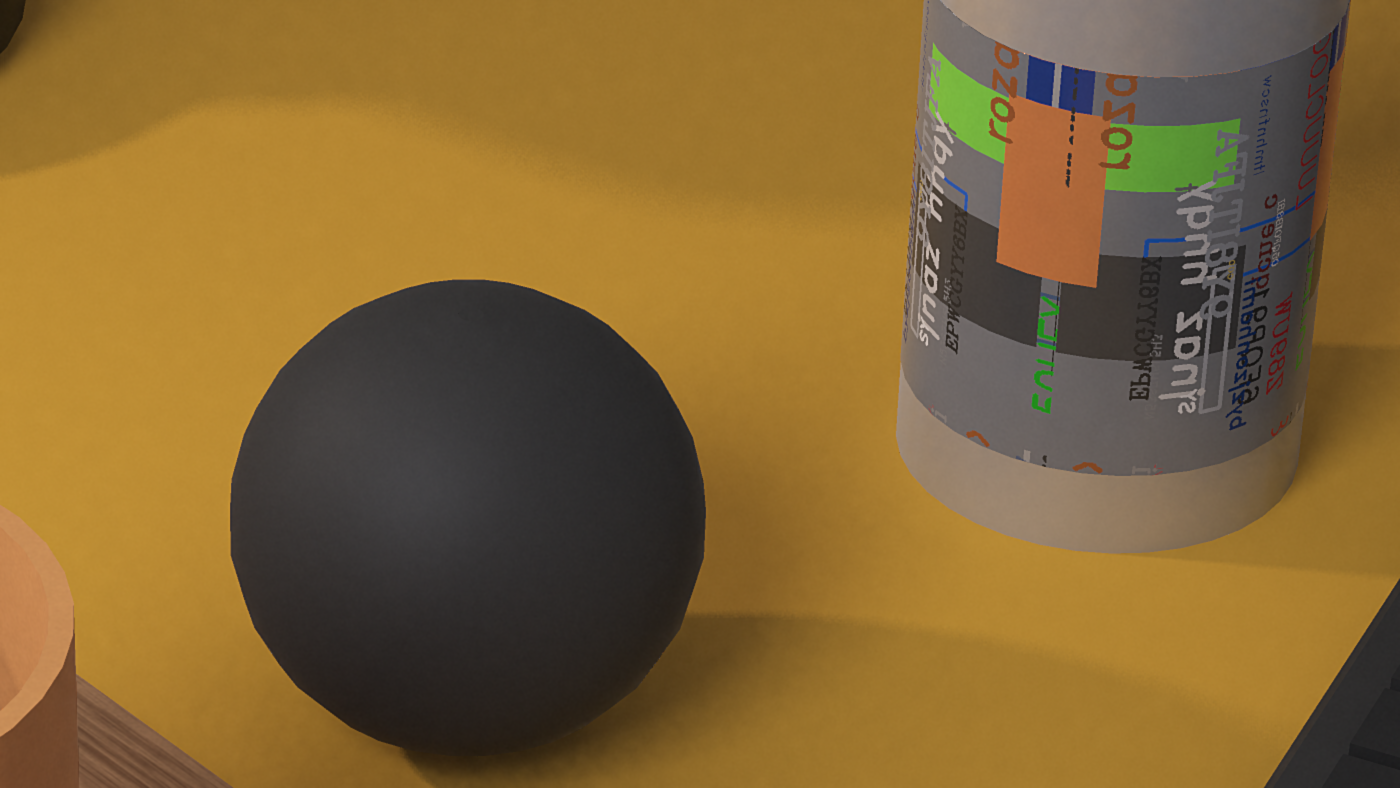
In this picture, how far from the camera is the ball at <467, 518> in m? 0.778 m
How far is the surface at <1353, 140> to the ball at <467, 518> in m? 0.273 m
What's the front-to-back distance from the surface at <1, 649> to the surface at <1063, 422>, relative to the camera in m? 0.189 m
